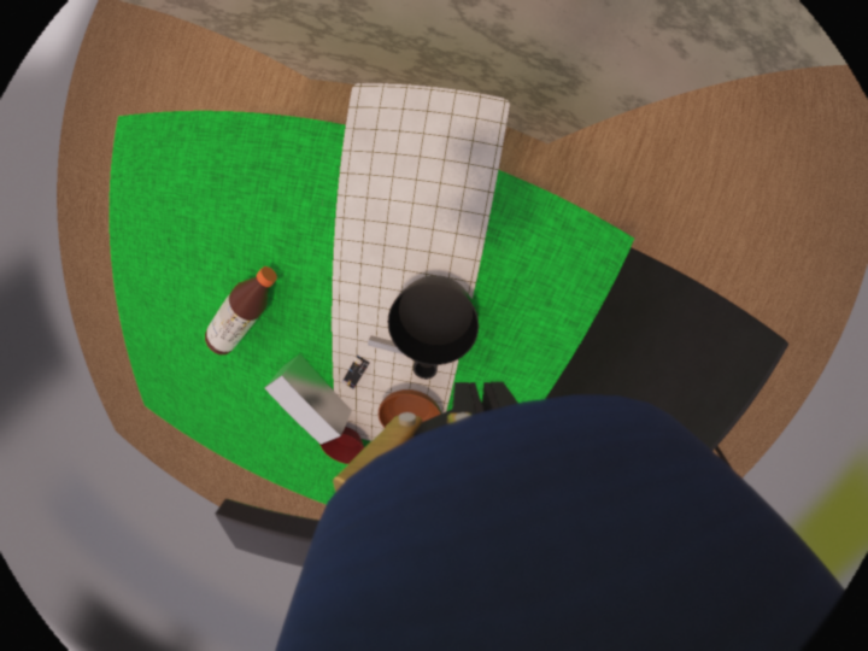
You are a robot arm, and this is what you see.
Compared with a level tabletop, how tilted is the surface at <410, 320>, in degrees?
0°.
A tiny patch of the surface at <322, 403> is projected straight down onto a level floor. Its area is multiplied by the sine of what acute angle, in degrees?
0°.
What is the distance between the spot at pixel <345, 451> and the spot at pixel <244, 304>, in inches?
14.8 in.
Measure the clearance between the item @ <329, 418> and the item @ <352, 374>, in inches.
1.4 in.
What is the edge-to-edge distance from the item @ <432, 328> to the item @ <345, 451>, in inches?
9.3 in.
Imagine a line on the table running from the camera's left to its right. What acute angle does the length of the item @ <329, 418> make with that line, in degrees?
56°.
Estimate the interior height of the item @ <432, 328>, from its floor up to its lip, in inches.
1.8 in.
